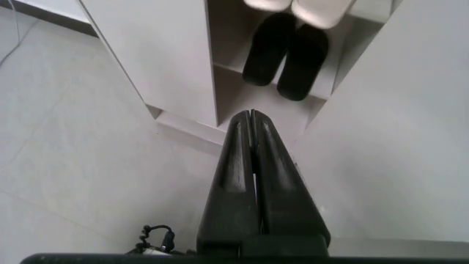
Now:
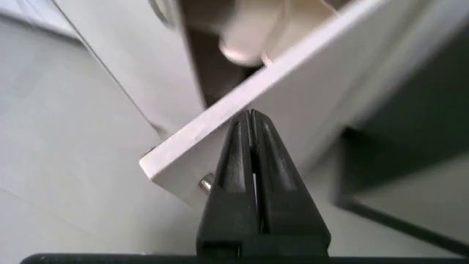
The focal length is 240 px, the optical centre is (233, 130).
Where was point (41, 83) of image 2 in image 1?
[27, 69]
